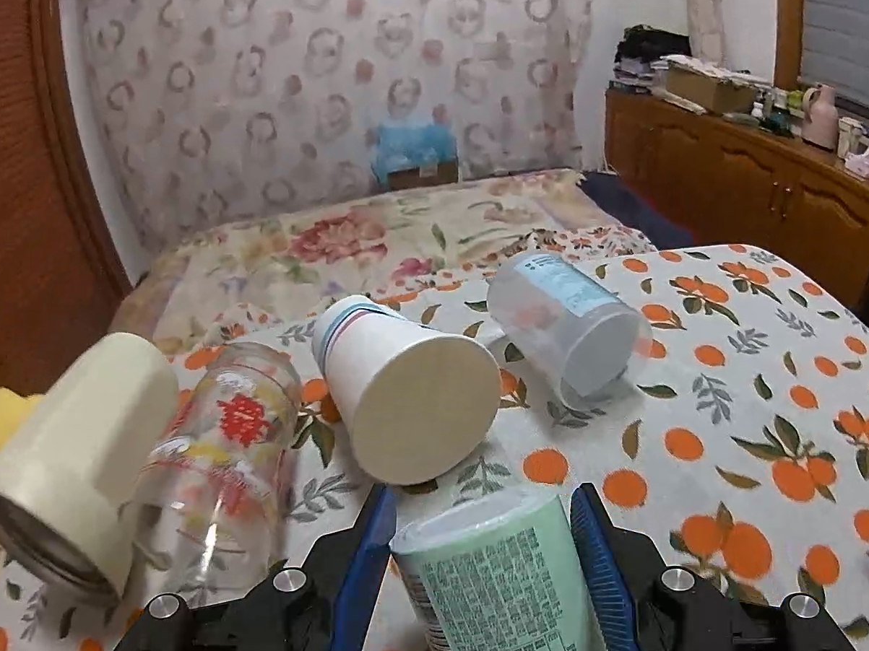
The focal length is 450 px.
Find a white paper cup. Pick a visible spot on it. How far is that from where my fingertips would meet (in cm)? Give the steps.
Where the fingertips would meet: pixel (483, 499), depth ~ 13.1 cm
White paper cup: pixel (407, 392), depth ~ 16.8 cm
Ahead = object depth - fingertip depth = 16.8 - 13.1 = 3.7 cm
Right of the fingertips ~ -2.9 cm
Down from the fingertips ~ -3.2 cm
Total distance = sqrt(ahead**2 + right**2 + down**2) = sqrt(3.7**2 + (-2.9)**2 + (-3.2)**2) = 5.7 cm
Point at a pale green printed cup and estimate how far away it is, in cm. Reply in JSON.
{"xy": [511, 615], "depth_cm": 8.6}
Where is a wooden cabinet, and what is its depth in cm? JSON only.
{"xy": [811, 204], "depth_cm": 99.7}
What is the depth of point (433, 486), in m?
0.197
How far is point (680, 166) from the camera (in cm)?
153.2
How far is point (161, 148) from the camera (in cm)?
137.7
